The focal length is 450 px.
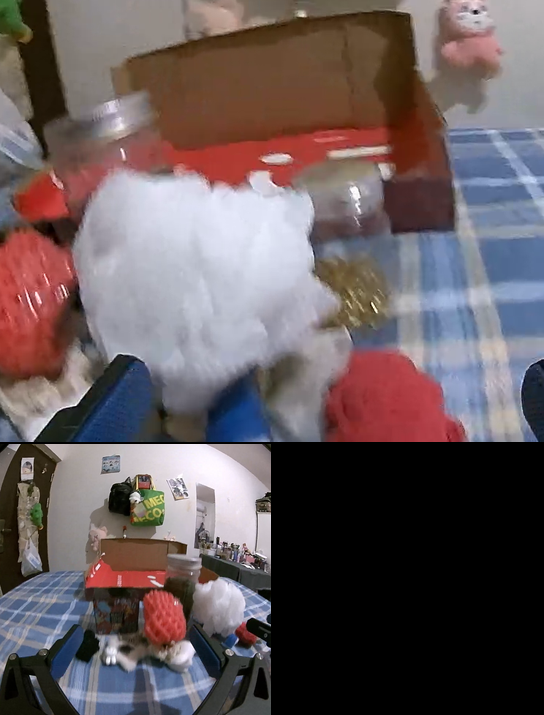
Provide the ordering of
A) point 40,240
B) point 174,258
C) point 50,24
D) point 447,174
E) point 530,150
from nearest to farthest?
1. point 174,258
2. point 40,240
3. point 447,174
4. point 530,150
5. point 50,24

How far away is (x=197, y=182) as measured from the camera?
0.491 ft

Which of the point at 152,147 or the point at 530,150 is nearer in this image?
the point at 152,147

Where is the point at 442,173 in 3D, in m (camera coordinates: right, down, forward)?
(0.104, -0.030, 0.263)

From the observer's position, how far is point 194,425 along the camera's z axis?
6.61 inches

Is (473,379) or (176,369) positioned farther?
(473,379)

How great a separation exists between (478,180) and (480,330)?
0.632 feet

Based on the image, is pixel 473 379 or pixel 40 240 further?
pixel 40 240

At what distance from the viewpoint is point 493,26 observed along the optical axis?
107.1cm

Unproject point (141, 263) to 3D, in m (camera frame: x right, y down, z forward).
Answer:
(-0.039, 0.013, 0.132)

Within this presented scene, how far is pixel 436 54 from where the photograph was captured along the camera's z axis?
1.218 m

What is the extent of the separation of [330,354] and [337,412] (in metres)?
0.030

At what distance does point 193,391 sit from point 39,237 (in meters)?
0.118

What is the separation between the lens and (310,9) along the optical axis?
125.1 cm

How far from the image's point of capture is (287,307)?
0.139m

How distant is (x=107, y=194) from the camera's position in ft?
0.498

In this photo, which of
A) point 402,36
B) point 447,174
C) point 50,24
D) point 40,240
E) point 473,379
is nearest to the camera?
point 473,379

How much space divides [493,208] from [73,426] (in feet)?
0.996

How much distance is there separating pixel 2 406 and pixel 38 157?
47.51 inches

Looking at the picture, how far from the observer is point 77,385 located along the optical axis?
0.197 m

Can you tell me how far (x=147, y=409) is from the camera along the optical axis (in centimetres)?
10.4

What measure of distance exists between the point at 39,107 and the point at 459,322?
1.617 metres

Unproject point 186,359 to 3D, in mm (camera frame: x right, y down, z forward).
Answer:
(-26, 41, 130)
